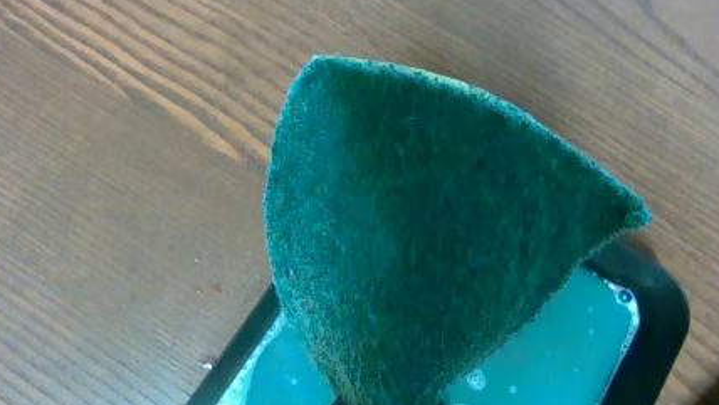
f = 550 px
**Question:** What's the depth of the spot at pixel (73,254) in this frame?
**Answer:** 0.290 m

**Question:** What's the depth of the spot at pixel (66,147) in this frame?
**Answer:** 0.307 m

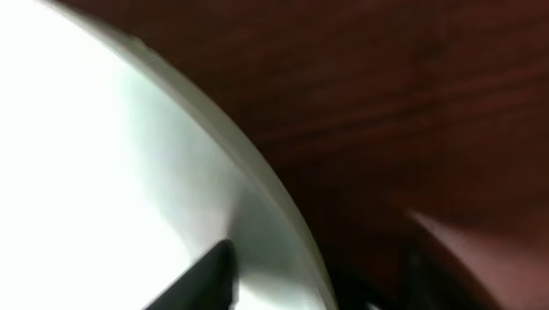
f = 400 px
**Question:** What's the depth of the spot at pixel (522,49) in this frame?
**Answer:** 0.090 m

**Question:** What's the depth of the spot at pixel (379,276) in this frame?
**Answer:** 0.113 m

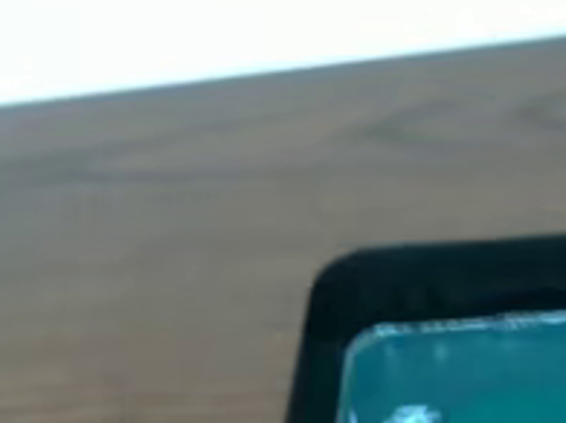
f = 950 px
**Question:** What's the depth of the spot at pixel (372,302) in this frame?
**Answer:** 0.388 m

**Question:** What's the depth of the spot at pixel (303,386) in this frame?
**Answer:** 0.358 m

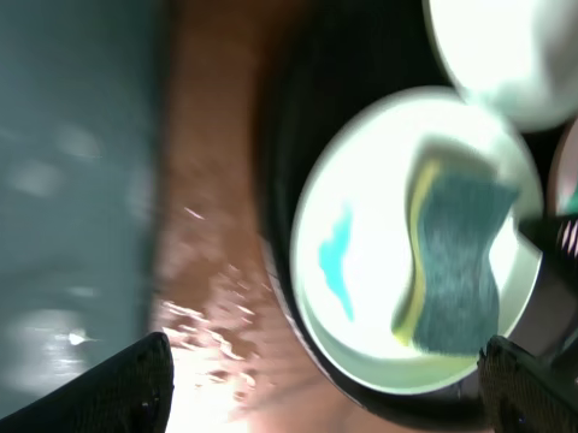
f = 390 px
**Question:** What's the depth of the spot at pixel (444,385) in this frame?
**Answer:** 0.255 m

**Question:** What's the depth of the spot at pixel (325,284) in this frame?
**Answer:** 0.229 m

